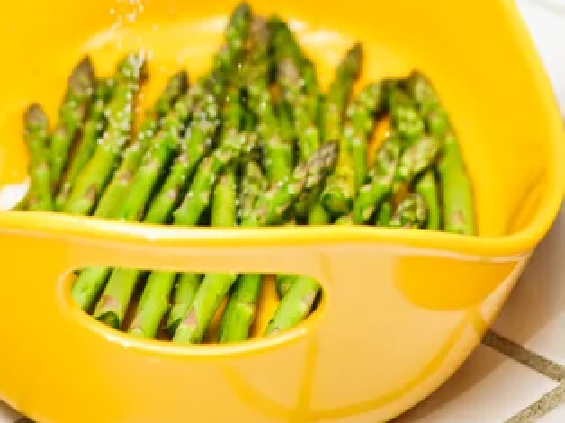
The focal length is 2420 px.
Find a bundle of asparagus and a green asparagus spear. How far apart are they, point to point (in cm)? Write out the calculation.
Bundle of asparagus: pixel (240, 170), depth ≈ 87.2 cm
Green asparagus spear: pixel (216, 211), depth ≈ 84.6 cm
Difference across the image ≈ 1.5 cm
Depth difference = 87.2 − 84.6 = 2.6 cm
Straight-line distance = √(difference across the image² + depth difference²) = √(1.5² + 2.6²) = 3.0 cm
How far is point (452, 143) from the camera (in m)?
0.884
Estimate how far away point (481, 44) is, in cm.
89.4
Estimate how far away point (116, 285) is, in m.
0.792
